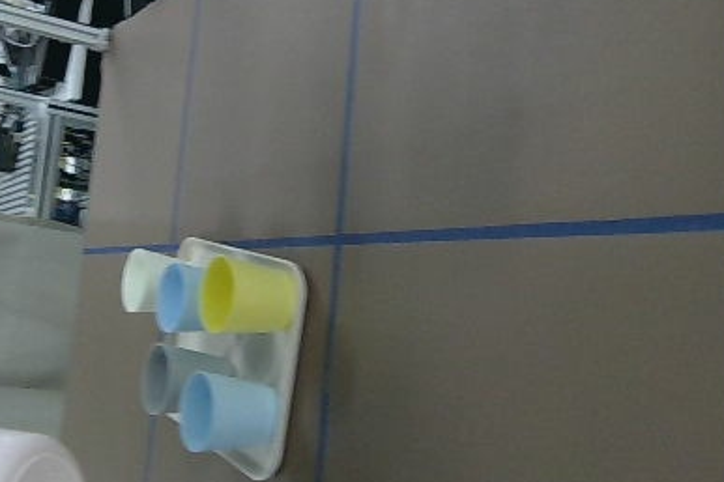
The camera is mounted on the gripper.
**Planning a pinch grasp on the light-blue cup at (229, 411): how wide is it? Reply in plain English.**
Somewhere near 66 millimeters.

**How long is the light-blue cup at (229, 411) physically? Reply in plain English.**
close to 96 millimeters

